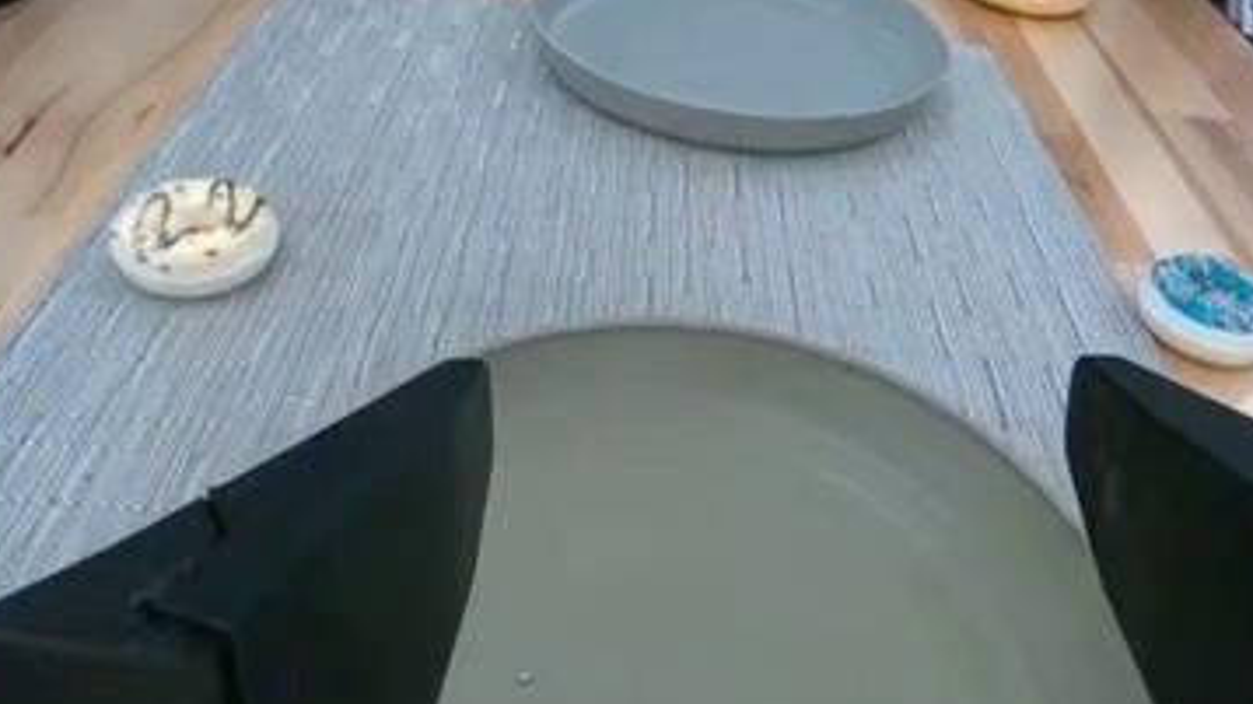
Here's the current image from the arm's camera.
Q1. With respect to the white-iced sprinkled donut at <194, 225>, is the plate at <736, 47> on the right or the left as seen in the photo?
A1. Right.

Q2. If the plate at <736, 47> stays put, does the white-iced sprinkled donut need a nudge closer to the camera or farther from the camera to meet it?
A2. Farther.

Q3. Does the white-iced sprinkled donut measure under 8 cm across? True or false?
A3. True.

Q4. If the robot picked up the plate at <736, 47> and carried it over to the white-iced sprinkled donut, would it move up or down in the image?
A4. Down.

